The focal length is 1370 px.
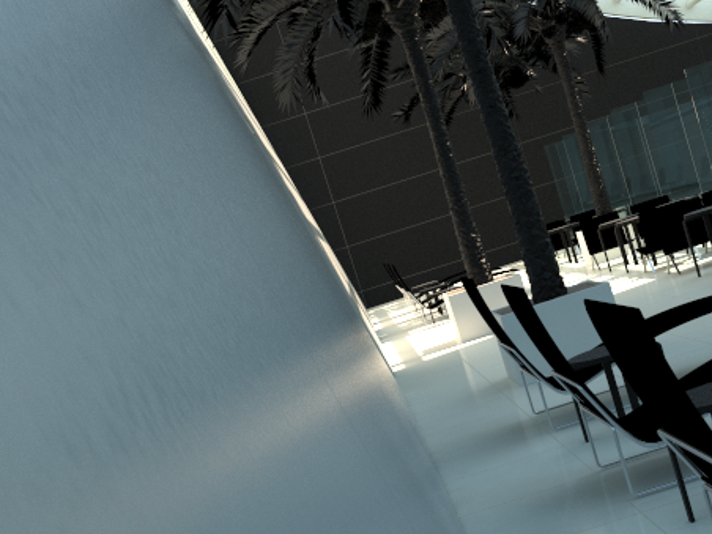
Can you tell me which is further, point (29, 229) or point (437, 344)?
point (437, 344)

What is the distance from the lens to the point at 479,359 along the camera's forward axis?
15269mm

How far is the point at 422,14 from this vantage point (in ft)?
62.5

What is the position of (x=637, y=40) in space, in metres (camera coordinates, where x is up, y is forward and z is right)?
(5.97, 37.16, 7.48)

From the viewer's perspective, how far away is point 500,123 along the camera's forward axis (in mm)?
12478

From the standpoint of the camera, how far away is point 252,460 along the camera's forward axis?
1.32 m

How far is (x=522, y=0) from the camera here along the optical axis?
2647cm

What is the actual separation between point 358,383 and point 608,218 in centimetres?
1998

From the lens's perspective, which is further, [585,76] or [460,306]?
[585,76]

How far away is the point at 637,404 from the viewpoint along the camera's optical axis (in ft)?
26.8

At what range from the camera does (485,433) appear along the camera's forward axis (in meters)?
10.0

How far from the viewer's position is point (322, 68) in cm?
3710

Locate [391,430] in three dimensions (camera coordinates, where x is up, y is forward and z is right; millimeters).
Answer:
(-630, 5241, 136)

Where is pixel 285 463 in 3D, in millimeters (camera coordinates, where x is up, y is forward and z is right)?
(-225, 1555, -80)

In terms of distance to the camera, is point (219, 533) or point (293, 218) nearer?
point (219, 533)

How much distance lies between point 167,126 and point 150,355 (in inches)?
69.1

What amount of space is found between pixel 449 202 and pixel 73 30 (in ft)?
53.7

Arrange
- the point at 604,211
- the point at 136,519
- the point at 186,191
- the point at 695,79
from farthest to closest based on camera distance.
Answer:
1. the point at 604,211
2. the point at 695,79
3. the point at 186,191
4. the point at 136,519

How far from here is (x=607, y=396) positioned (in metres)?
9.99

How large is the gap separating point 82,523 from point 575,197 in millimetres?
34530

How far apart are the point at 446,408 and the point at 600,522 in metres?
5.72

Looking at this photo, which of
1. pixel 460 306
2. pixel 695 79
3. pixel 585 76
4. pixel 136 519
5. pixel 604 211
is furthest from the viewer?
pixel 585 76

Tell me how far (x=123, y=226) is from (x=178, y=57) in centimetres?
448
